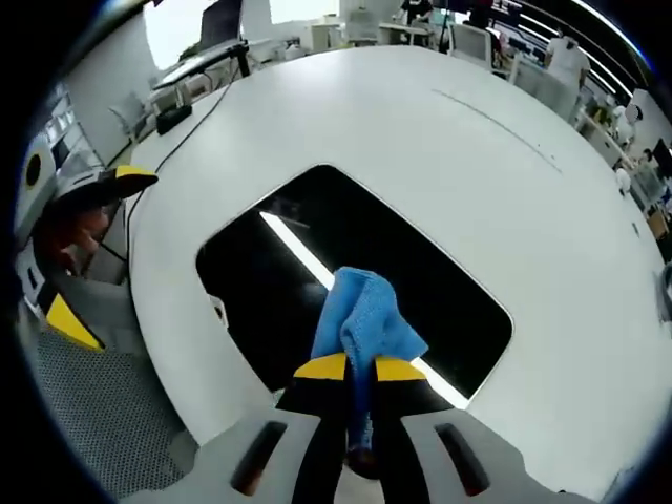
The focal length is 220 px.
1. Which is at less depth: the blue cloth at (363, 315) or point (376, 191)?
The blue cloth at (363, 315)
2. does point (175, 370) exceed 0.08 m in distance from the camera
Yes
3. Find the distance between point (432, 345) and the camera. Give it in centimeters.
Roughly 13.1 cm
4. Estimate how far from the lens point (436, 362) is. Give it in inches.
Roughly 4.9 in
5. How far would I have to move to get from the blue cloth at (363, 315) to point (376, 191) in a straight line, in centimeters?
Roughly 12.6 cm
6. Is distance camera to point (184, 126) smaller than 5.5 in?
No
